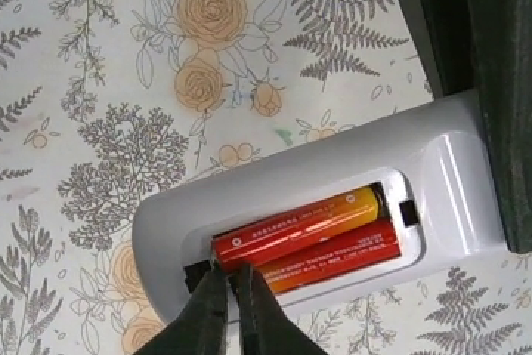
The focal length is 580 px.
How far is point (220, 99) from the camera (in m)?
0.324
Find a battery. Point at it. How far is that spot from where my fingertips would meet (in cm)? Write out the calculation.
Where the fingertips would meet: at (234, 282), depth ≈ 14.9 cm
Battery: at (254, 244), depth ≈ 14.7 cm
Ahead = object depth − fingertip depth = 14.7 − 14.9 = -0.2 cm
Right of the fingertips ≈ 0.5 cm
Down from the fingertips ≈ -1.0 cm
Total distance = √(ahead² + right² + down²) = √((-0.2)² + 0.5² + (-1.0)²) = 1.1 cm
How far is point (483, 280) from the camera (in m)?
0.377
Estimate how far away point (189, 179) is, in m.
0.325
